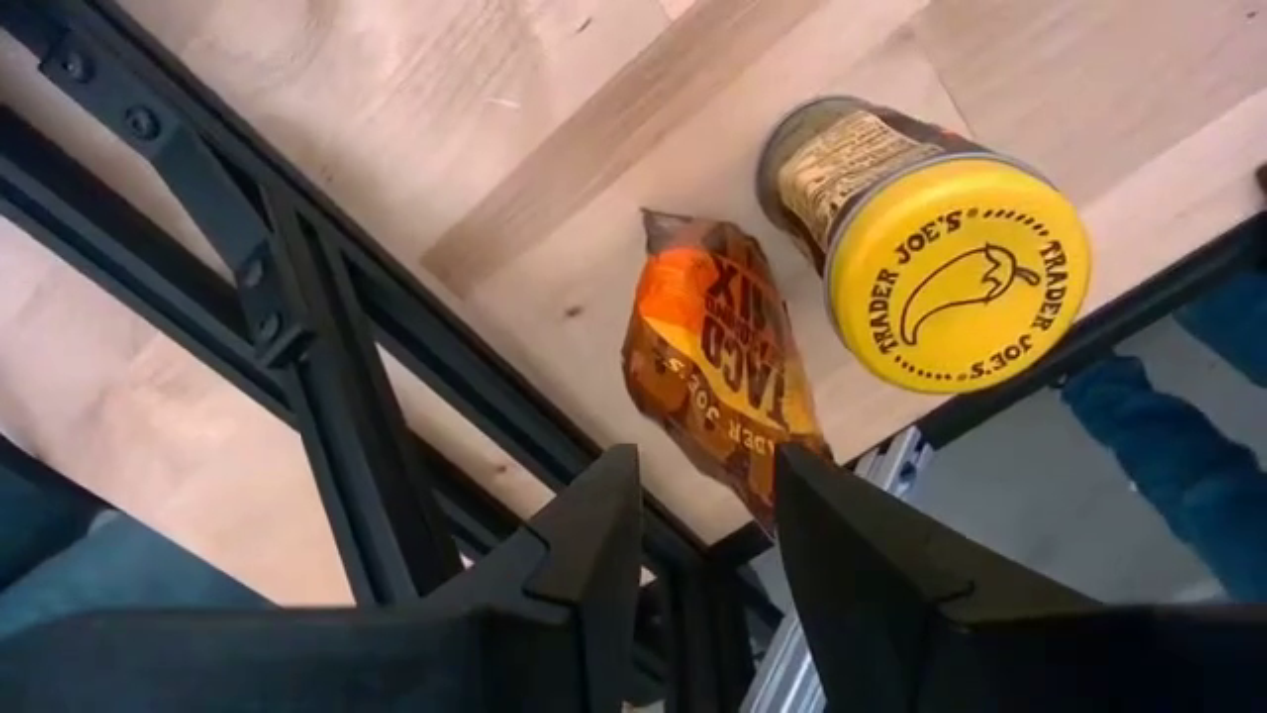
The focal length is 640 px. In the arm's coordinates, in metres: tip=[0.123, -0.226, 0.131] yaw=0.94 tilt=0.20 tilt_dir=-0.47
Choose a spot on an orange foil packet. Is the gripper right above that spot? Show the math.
Orange foil packet: at (715, 373)
Where the gripper would land: (676, 340)
Offset right in the picture ≈ 0.009 m
Offset up in the picture ≈ -0.009 m
Picture right, in the arm's axes = (cos(yaw), sin(yaw)) = (cos(0.94), sin(0.94)) = (0.590, 0.808)
Picture up, in the arm's axes = (-sin(yaw), cos(yaw)) = (-0.808, 0.590)
Move = offset right × picture right + offset up × picture up = 0.009 × (0.590, 0.808) + (-0.009) × (-0.808, 0.590) = (0.013, 0.002) m
New position = tip + move = (0.123, -0.226) + (0.013, 0.002) = (0.136, -0.224) m
Distance to move = √(0.013² + 0.002²) = 0.013 m
Lined up (within 0.02 m)? 0.013 < 0.02, so yes
